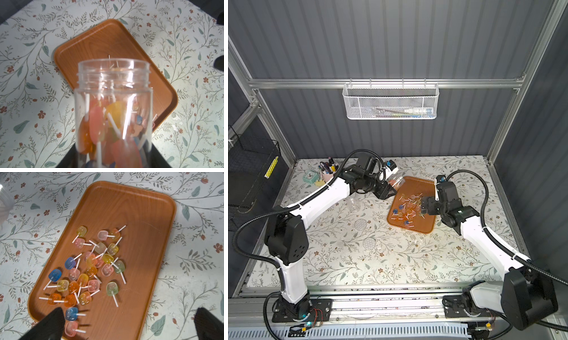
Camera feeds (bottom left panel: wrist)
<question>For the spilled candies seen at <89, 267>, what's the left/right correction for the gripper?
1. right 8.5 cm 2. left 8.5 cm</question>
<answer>2</answer>
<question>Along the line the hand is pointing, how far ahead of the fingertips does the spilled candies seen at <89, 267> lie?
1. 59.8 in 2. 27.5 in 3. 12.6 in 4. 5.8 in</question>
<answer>4</answer>
